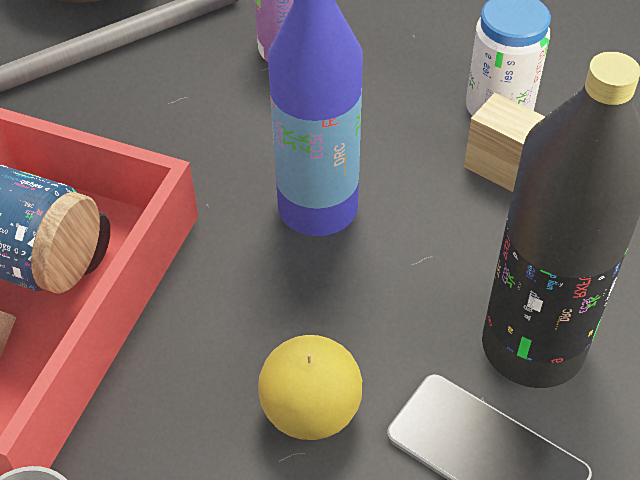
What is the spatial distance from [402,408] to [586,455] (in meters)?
0.15

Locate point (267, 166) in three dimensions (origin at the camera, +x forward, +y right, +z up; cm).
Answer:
(98.0, -5.1, 7.2)

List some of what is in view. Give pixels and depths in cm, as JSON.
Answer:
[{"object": "bottle", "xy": [567, 229], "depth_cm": 66.6}]

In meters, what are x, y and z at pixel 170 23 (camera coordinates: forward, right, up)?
(1.094, -0.163, 0.236)

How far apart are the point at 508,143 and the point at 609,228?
0.27 m

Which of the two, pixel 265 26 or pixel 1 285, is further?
pixel 265 26

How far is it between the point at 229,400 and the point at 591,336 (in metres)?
0.29

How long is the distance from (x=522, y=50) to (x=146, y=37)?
0.42 m

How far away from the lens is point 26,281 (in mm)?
784

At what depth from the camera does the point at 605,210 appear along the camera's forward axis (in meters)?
0.65

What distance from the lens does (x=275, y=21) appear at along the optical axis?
1.01 meters

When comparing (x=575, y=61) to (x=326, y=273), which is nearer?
(x=326, y=273)

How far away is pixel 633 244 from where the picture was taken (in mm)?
917

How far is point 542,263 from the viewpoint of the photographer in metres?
0.70

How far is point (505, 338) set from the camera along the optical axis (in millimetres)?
796

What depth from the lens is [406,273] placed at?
89.9cm

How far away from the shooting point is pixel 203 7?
3.622ft
